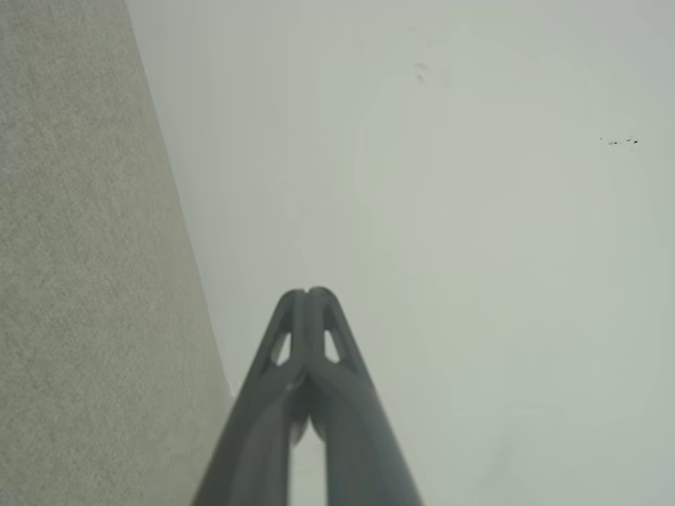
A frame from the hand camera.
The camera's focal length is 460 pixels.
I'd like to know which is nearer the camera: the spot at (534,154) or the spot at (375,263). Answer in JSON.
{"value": "spot at (534,154)"}

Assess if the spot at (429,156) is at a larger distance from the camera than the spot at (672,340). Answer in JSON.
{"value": false}

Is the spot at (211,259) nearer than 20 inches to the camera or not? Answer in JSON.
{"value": false}

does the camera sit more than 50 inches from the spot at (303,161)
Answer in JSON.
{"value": false}

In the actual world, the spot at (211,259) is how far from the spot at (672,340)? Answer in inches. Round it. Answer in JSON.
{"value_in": 29}

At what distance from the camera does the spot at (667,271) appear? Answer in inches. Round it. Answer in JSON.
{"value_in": 26}

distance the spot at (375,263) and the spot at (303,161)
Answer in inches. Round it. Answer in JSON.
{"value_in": 7}

